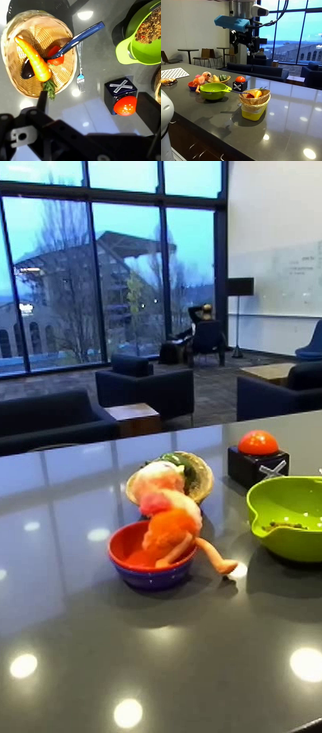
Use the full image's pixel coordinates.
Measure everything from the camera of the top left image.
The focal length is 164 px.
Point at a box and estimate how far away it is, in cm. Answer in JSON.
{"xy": [118, 88], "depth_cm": 59.7}
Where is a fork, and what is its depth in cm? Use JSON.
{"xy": [80, 78], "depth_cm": 57.8}
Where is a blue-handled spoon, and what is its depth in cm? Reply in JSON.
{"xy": [85, 34], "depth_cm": 37.5}
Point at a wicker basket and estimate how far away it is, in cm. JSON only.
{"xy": [62, 78], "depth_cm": 50.9}
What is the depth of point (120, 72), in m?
0.60
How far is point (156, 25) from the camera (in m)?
0.51
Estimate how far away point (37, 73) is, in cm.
47.6
